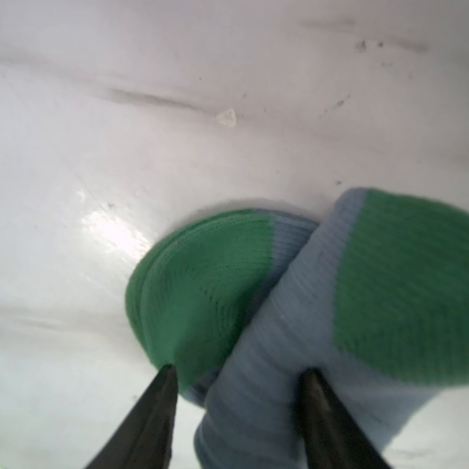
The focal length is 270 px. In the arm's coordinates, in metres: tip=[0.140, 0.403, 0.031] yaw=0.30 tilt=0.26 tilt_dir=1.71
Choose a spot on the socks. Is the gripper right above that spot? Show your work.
Socks: pixel (276, 340)
Spot straight below the gripper: (232, 380)
Error right in the image ≈ 0.013 m
Error up in the image ≈ 0.019 m
Image right, in the arm's axes = (cos(yaw), sin(yaw)) = (cos(0.30), sin(0.30)) = (0.955, 0.296)
Image up, in the arm's axes = (-sin(yaw), cos(yaw)) = (-0.296, 0.955)
Move = error right × image right + error up × image up = 0.013 × (0.955, 0.296) + 0.019 × (-0.296, 0.955) = (0.007, 0.022) m
New position = tip + move = (0.140, 0.403) + (0.007, 0.022) = (0.147, 0.425) m
Length of the move = √(0.007² + 0.022²) = 0.023 m
Lined up (within 0.02 m)? 0.023 ≥ 0.02, so no
